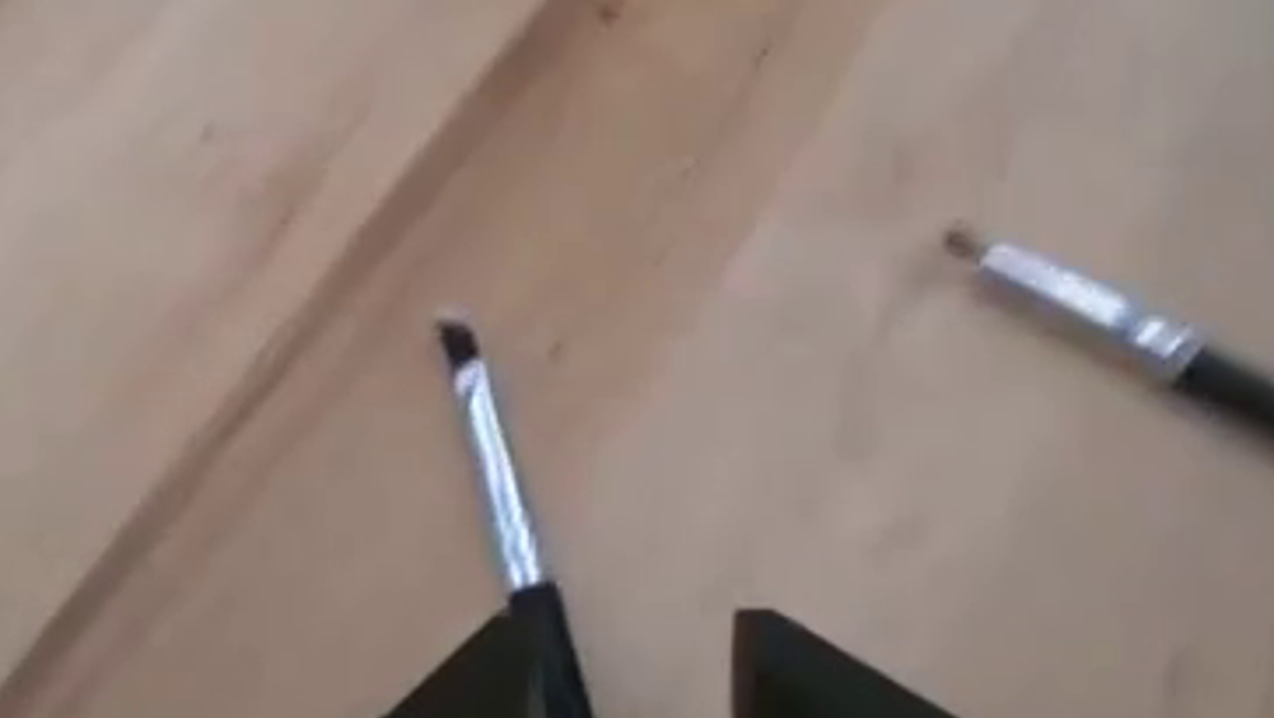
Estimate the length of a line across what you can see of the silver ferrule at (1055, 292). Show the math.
Physical size ~ 3.3 cm
Edge pixels: (982, 256), (1189, 360)
Size in the image = sqrt((1189 - 982)**2 + (360 - 256)**2) = 232 px
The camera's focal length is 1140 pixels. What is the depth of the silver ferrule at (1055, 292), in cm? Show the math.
Distance from the camera = focal length * physical size / size in the image = 1140 * 3.3 / 232 = 16.2 cm
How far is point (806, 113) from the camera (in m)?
0.174
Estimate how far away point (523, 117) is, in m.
0.171
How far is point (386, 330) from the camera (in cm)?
15.7
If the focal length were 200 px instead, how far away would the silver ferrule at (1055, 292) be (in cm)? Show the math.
Distance from the camera = focal length * physical size / size in the image = 200 * 3.3 / 232 = 2.8 cm
